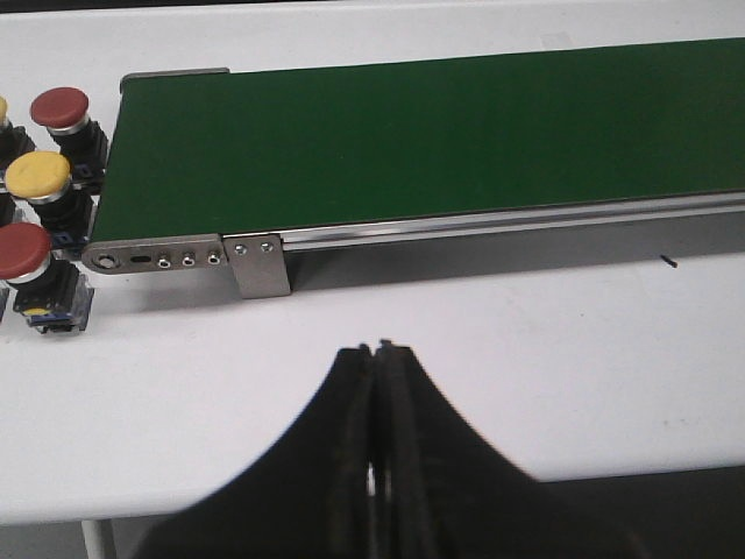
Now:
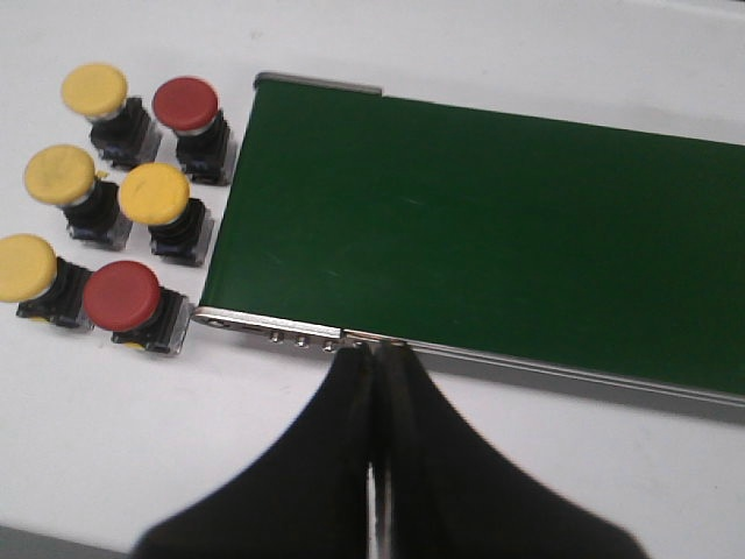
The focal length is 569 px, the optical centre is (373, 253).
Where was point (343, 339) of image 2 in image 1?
[224, 243]
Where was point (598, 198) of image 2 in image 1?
[417, 109]
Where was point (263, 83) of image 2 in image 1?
[128, 82]
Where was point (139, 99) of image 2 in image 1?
[20, 128]
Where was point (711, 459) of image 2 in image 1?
[576, 300]
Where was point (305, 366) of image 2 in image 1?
[206, 312]
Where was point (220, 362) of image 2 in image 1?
[126, 327]
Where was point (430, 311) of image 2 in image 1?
[296, 208]
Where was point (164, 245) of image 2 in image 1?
[55, 231]
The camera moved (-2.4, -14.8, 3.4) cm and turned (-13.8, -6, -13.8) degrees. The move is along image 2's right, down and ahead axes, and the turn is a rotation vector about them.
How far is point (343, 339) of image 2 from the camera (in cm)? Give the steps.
In image 1: (224, 243)
Lens distortion: small
Corrected for the turn = (224, 243) rotated by (13.8, 6, 13.8) degrees = (305, 76)
Shift in y = 76 - 339 = -263 px
Pixels from centre = 76 - 253 = -177 px
Depth = (focal length × move down - pixels from centre × move ahead) / shift = (569 × (-14.8) - (-177) × 3.4) / (-263) = (-8421.2 - (-601.8)) / (-263) = -7819.4 / (-263) = 29.7 cm
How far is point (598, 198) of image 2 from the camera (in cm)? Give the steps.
In image 1: (417, 109)
Lens distortion: small
Corrected for the turn = (417, 109) rotated by (13.8, 6, 13.8) degrees = (539, -28)
Shift in y = -28 - 198 = -226 px
Pixels from centre = -28 - 253 = -281 px
Depth = (focal length × move down - pixels from centre × move ahead) / shift = (569 × (-14.8) - (-281) × 3.4) / (-226) = (-8421.2 - (-955.4)) / (-226) = -7465.8 / (-226) = 33.0 cm
